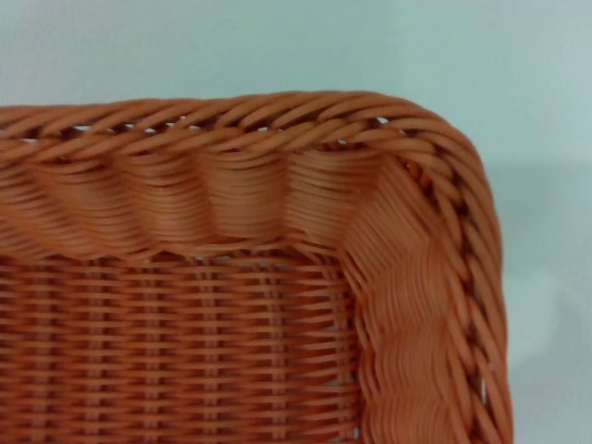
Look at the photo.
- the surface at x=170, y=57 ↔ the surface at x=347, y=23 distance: 0.092 m
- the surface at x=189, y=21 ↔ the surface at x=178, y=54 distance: 0.018 m
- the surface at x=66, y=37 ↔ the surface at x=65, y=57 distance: 0.011 m
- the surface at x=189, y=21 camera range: 0.288 m
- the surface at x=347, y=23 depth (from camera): 0.293 m
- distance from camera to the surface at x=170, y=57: 0.285 m
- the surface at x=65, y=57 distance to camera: 0.281 m
